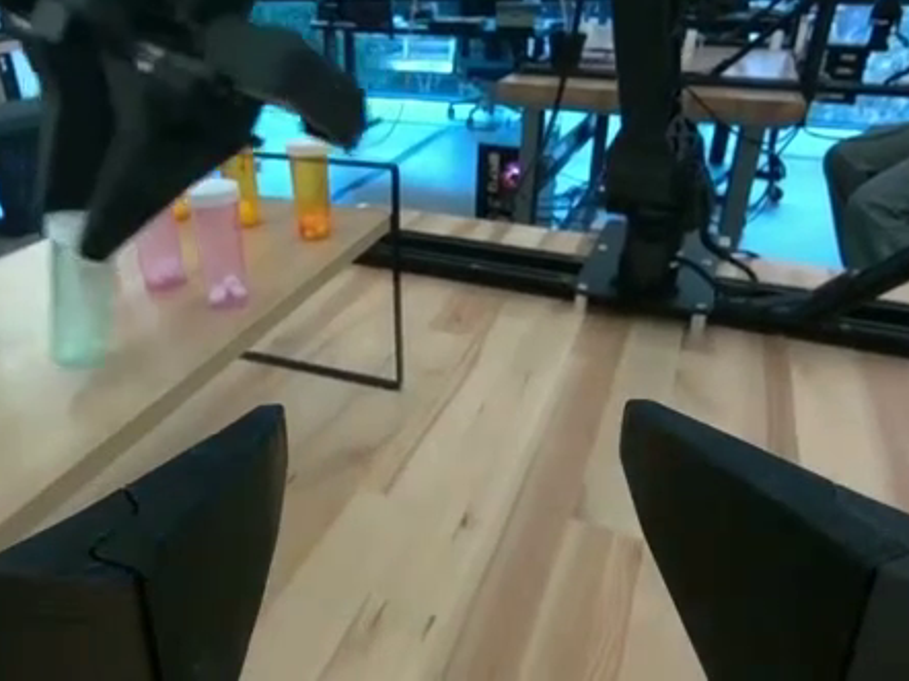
the teal-green medicine bottle at [81, 295] left/right of gripper: left
axial distance tip to the teal-green medicine bottle at [81, 295]: 0.16 m
